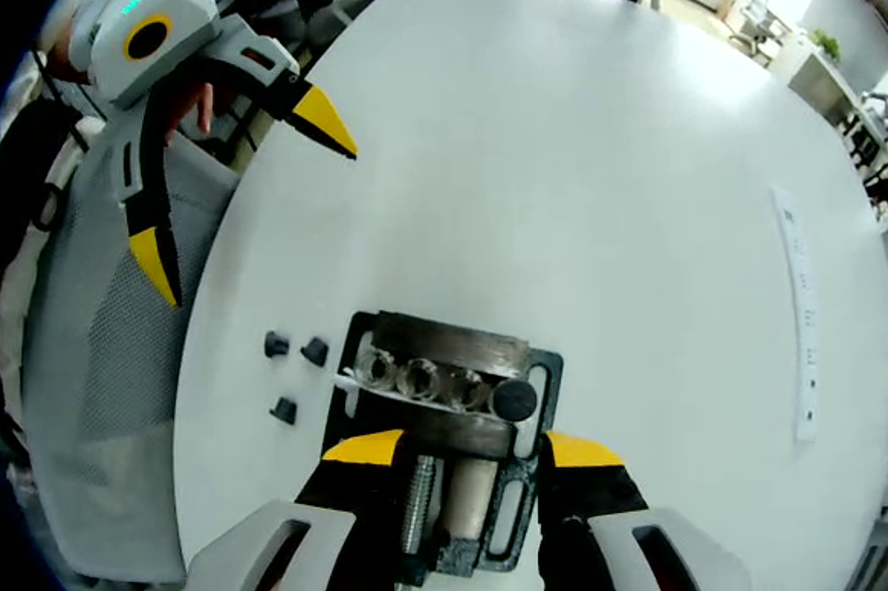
Operator: The seated stopper — how wide is it in reality in millimetres? Just the number.
Robot: 19
Operator: In this picture, how far from the camera is the vise in millimetres? Just the number.
Robot: 153
Operator: Depth of the seated stopper from the viewer in millimetres? Just the number.
Robot: 132
